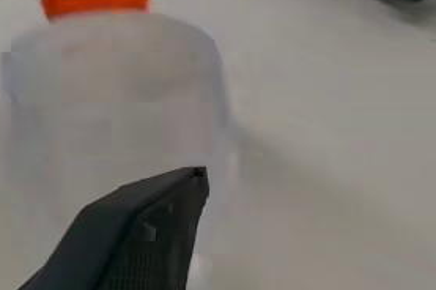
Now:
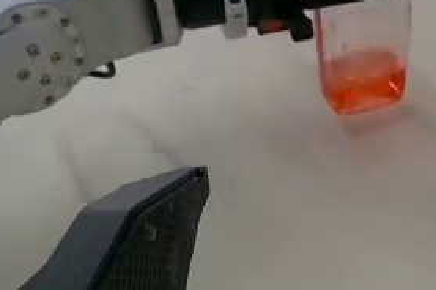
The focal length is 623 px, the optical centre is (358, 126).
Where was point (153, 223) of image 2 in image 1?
on the gripper
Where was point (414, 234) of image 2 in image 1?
[32, 199]
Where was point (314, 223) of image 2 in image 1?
out of view
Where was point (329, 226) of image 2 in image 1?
out of view
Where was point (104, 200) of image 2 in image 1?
on the gripper
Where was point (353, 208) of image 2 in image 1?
out of view
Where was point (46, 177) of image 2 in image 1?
out of view
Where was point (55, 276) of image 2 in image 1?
on the gripper
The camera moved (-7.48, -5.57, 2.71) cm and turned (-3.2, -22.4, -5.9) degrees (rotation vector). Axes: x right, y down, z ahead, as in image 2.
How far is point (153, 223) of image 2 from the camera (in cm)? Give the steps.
Same point in image 1: it moves with the camera, so can't triangulate
Depth ≈ 8.0 cm
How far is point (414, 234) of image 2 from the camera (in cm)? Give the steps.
Same point in image 1: (32, 199)
Lens distortion: too large to triangulate
Depth ≈ 37.4 cm
